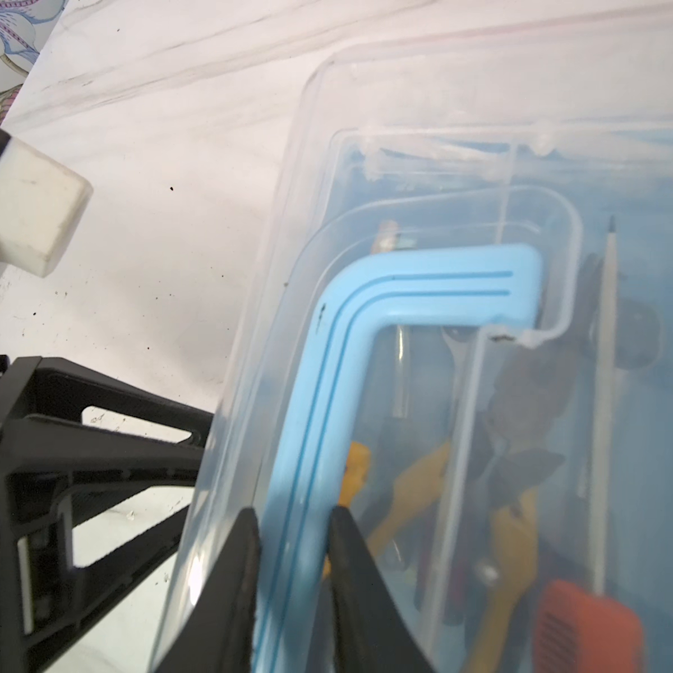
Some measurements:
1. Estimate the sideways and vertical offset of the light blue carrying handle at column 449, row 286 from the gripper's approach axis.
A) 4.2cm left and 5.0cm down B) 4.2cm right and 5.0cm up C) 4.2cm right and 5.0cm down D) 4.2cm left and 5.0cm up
B) 4.2cm right and 5.0cm up
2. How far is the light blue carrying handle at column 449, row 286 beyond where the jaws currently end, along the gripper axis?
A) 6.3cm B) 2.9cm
B) 2.9cm
